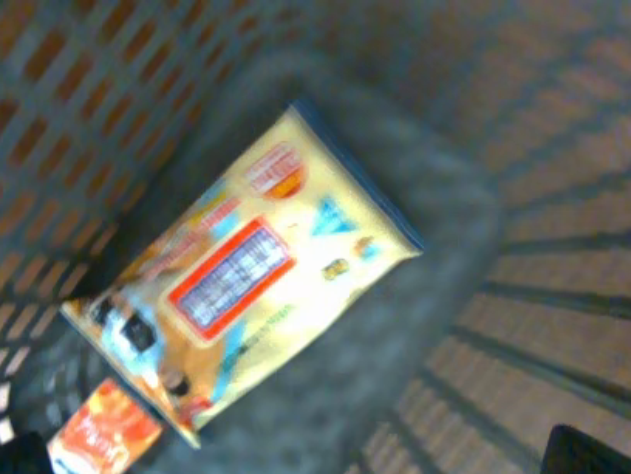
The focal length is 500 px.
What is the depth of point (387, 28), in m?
0.282
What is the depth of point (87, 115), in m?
0.254
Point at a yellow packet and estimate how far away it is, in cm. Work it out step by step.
Location: (291, 234)
Edge pixels: (127, 378), (362, 172)
Size in pixels = sqrt((362 - 127)^2 + (378 - 172)^2) = 313 px
Real size: about 21.1 cm
Depth = focal length * real size / size in pixels = 500 * 21.1 / 313 = 33.7 cm
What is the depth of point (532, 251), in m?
0.304
